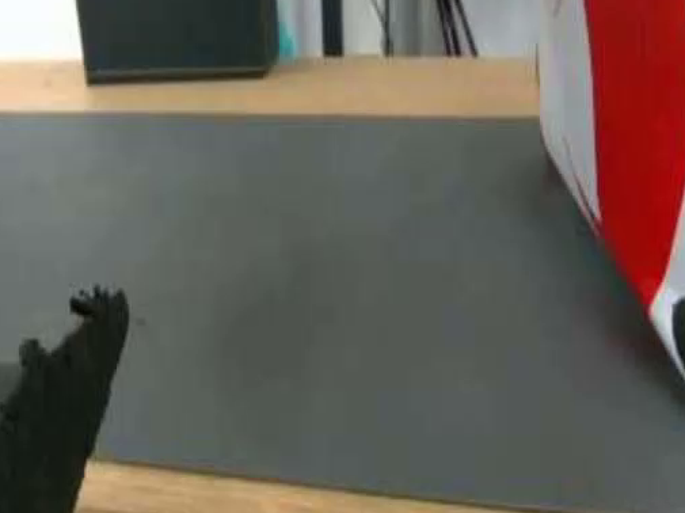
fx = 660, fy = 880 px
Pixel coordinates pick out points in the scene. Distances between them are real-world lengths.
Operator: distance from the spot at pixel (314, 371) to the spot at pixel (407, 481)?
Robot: 0.065 m
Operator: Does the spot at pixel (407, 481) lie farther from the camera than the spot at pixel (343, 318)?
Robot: no
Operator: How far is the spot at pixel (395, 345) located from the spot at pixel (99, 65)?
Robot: 0.580 m
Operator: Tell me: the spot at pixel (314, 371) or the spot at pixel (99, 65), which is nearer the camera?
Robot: the spot at pixel (314, 371)
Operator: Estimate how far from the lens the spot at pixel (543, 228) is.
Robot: 0.361 m
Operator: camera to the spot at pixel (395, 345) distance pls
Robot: 0.270 m
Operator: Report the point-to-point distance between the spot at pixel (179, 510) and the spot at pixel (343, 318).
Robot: 0.110 m
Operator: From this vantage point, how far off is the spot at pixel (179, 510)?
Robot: 0.198 m
